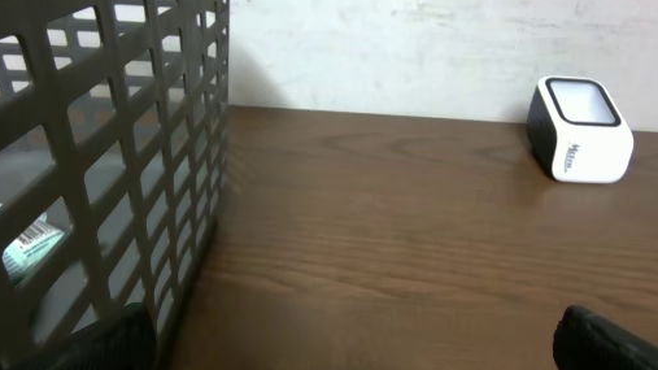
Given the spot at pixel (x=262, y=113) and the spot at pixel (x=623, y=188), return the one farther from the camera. the spot at pixel (x=262, y=113)
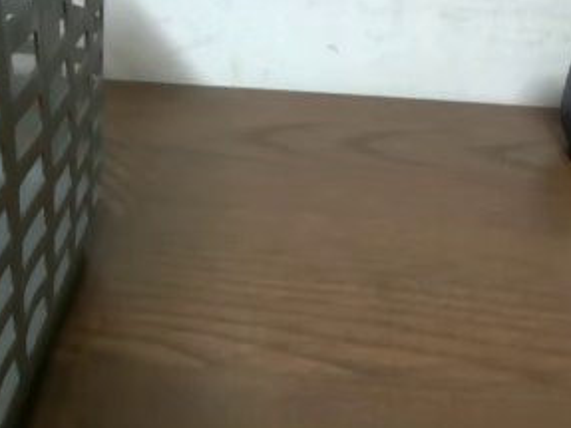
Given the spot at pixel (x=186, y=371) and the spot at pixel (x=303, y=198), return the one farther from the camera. the spot at pixel (x=303, y=198)
